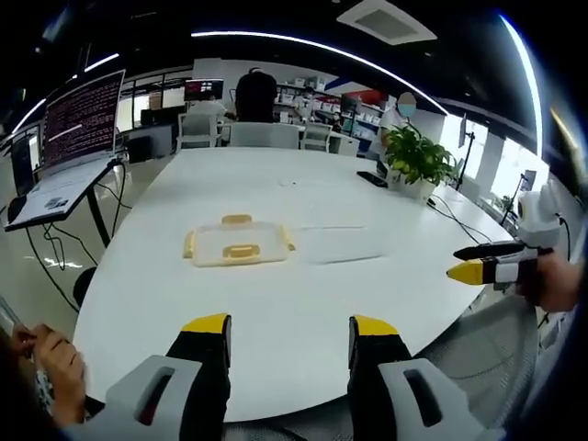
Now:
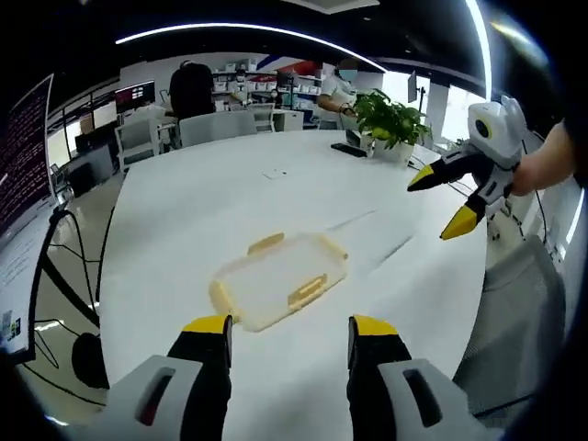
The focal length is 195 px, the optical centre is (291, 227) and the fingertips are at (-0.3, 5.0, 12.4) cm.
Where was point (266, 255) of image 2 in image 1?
[235, 229]
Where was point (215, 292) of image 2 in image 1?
[188, 238]
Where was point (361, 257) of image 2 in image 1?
[309, 253]
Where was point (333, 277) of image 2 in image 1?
[270, 256]
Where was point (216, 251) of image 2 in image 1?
[205, 217]
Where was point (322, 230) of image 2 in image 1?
[292, 226]
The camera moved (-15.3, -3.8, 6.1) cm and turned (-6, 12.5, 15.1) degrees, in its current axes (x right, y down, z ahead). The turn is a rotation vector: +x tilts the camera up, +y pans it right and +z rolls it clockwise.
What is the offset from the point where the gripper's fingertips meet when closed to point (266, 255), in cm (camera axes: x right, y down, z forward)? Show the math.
Same point in image 1: (235, 229)
Lens distortion: small
Corrected for the turn = (235, 229) rotated by (6, -12.5, -15.1) degrees = (185, 230)
Shift in x = 185 - 266 = -81 px
Pixels from centre = 185 - 291 = -106 px
Depth = (focal length * move right - pixels from centre * move ahead) / shift = (195 * (-15.3) - (-106) * 6.1) / (-81) = (-2983.5 - (-646.6)) / (-81) = -2336.9 / (-81) = 28.9 cm
Right of the camera = (x - centre x) * depth / focal length = (266 - 291) * 28.9 / 195 = -3.7 cm
Down from the camera = (y - centre y) * depth / focal length = (255 - 227) * 28.9 / 195 = 4.1 cm
Offset = (right, down, depth) - fingertips = (-3.7, 4.1, 28.9) - (-0.3, 5.0, 12.4) = (-3.4, -0.9, 16.5) cm
Between the fingers? no
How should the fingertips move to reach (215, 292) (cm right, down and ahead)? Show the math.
Same point in image 1: (188, 238)
Lens distortion: too large to triangulate
Depth: about 23.5 cm
Right of the camera: about -10.0 cm
Down from the camera: about 8.6 cm
Offset = (right, down, depth) - fingertips = (-10.0, 8.6, 23.5) - (-0.3, 5.0, 12.4) = (-9.7, 3.6, 11.1) cm
Between the fingers? no
